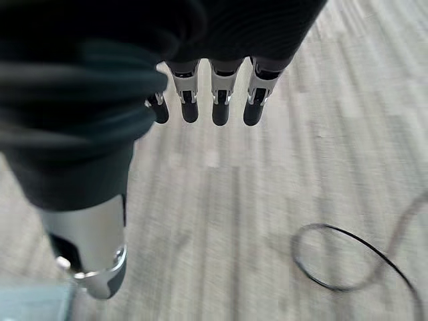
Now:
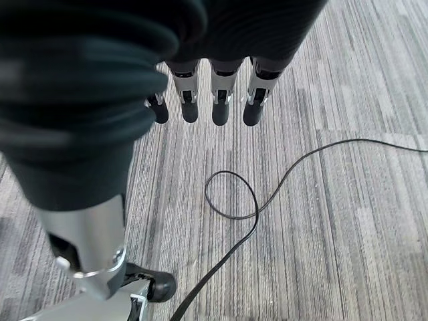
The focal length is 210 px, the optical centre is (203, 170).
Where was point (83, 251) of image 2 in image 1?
on the gripper
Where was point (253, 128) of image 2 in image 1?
[349, 169]
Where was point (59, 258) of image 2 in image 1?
on the gripper
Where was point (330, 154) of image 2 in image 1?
out of view
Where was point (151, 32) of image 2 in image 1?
on the gripper
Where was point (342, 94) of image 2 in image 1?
out of view
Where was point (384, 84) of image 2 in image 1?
out of view
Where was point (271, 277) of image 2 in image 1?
out of view
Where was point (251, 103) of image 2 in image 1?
on the gripper
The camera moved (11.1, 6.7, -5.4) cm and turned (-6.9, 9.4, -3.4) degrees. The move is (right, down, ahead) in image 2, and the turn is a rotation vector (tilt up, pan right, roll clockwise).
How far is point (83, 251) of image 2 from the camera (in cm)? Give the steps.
Match in image 1: it moves with the camera, so can't triangulate
Estimated depth ≈ 7.1 cm
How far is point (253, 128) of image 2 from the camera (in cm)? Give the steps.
Match in image 1: (349, 169)
Lens distortion: small
Without the rotation = (349, 169) rotated by (6.9, -9.4, 3.4) degrees = (304, 152)
Disparity in x = 304 - 253 = 51 px
Pixels from centre = 304 - 203 = 101 px
Depth = (focal length · move right - pixels from centre · move ahead) / disparity = (210 · 11.1 - 101 · (-5.4)) / 51 = (2331 - (-545.4)) / 51 = 2876.4 / 51 = 56.4 cm
